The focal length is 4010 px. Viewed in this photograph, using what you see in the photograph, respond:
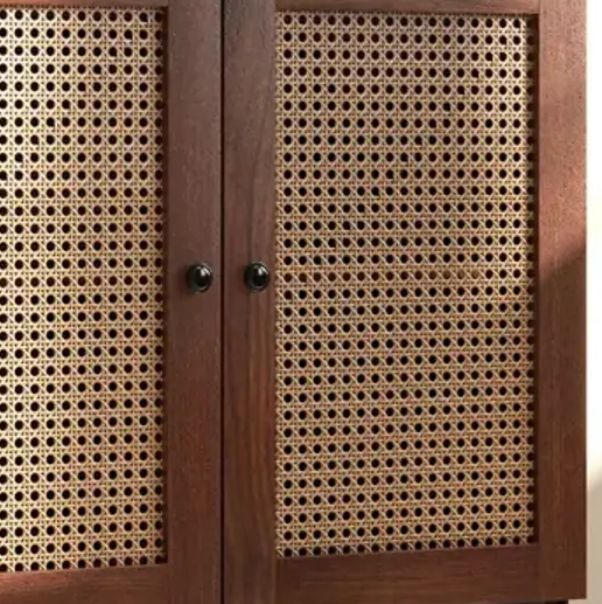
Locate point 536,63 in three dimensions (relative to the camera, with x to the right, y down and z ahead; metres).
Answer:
(0.27, -0.27, 4.56)

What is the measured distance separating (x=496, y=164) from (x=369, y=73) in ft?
0.66

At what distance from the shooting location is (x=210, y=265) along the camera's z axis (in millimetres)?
4288

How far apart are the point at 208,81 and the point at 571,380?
0.60 meters

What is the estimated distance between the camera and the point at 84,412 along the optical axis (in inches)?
166

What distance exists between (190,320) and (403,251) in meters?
0.30

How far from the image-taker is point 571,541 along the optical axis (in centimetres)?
459

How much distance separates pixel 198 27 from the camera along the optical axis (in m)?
4.26

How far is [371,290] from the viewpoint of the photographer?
4426 millimetres

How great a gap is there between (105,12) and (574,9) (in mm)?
632

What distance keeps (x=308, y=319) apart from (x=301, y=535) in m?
0.24

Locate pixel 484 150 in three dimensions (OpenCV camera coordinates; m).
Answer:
(0.21, -0.17, 4.52)

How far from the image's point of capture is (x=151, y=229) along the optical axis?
426 cm

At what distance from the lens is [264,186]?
4315 millimetres

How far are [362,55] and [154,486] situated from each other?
535 millimetres

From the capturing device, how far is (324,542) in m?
4.41

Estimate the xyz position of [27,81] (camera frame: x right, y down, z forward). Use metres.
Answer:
(-0.28, -0.23, 4.17)

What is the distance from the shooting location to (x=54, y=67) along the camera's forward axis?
13.7 feet
